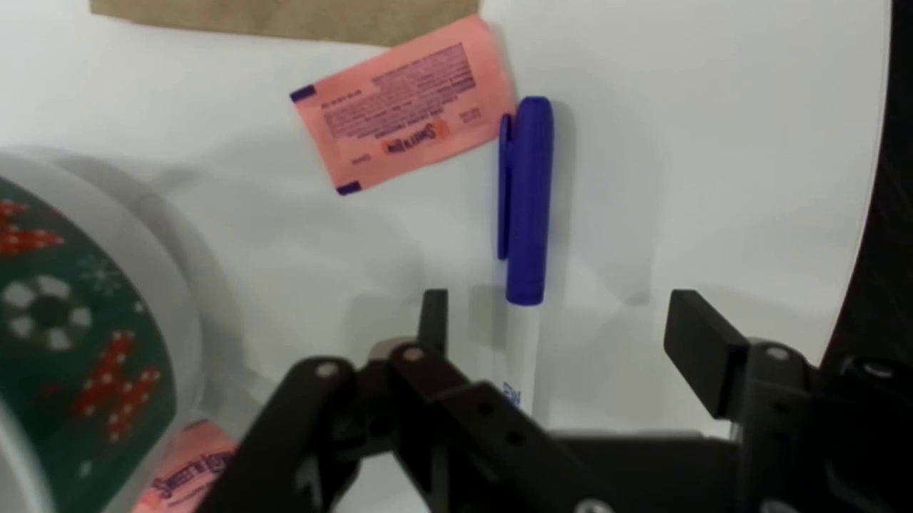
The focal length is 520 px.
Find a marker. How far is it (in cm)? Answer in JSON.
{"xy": [528, 134], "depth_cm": 15.1}
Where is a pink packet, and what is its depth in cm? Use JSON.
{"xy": [414, 105], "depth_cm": 15.6}
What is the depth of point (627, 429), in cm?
19.7
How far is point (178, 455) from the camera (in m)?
0.192
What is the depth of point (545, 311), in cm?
18.1
